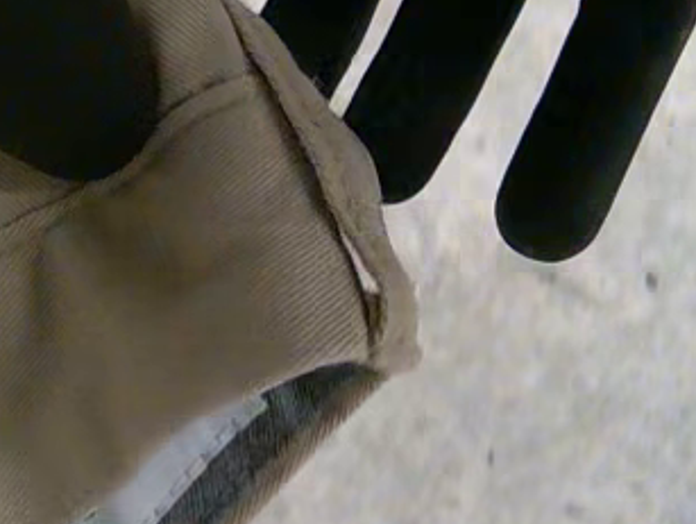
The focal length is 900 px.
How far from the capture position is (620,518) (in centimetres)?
53.8

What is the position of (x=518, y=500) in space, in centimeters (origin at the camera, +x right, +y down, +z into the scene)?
(9.9, 14.0, 54.4)

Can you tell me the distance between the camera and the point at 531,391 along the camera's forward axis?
21.58 inches

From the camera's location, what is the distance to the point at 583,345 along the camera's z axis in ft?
1.794

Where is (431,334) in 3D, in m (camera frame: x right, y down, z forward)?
(0.050, 0.044, 0.556)

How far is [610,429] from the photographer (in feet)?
1.777

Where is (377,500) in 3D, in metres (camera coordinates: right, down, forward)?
(0.017, 0.144, 0.553)

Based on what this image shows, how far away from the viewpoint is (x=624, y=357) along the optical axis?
0.544 metres

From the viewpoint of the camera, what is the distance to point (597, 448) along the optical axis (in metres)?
0.542

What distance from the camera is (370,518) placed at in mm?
552

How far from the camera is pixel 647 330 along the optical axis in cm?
54.4

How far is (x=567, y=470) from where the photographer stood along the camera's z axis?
54.3cm
